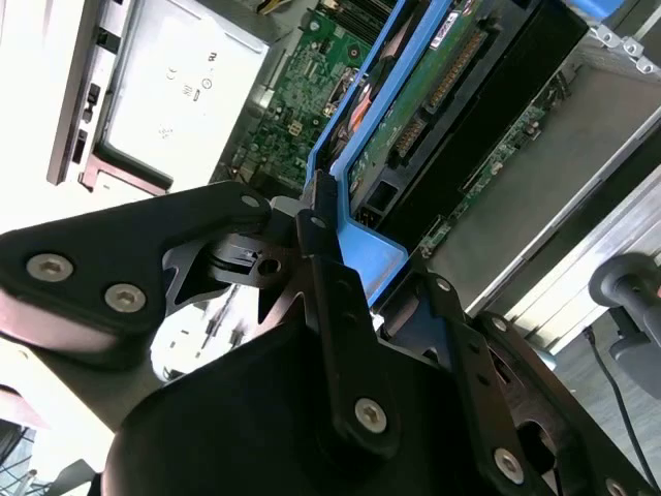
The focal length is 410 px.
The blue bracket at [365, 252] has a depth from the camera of one hundred thirty-six millimetres.
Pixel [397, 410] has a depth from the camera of seventy millimetres.
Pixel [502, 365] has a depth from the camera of one hundred eleven millimetres.
